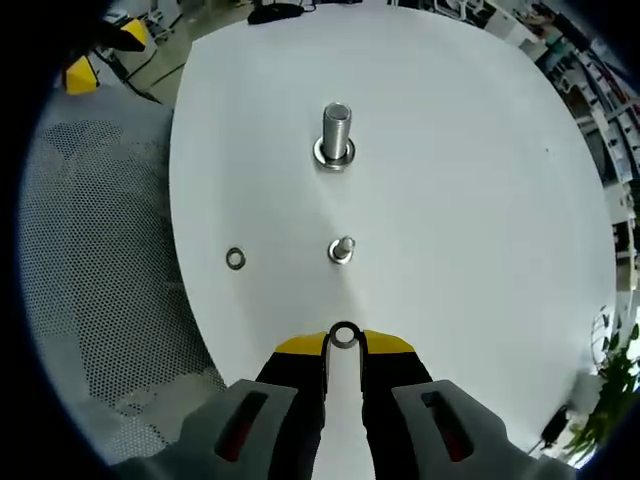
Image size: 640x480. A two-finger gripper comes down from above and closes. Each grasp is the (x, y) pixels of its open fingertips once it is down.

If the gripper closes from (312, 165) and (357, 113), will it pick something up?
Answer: Yes

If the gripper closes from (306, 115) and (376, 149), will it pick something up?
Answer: Yes

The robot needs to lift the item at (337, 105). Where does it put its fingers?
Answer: [[308, 136], [362, 139]]

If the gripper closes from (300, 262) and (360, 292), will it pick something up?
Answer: No

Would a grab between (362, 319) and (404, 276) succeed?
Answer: No

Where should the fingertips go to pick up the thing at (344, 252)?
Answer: [[342, 282], [346, 214]]

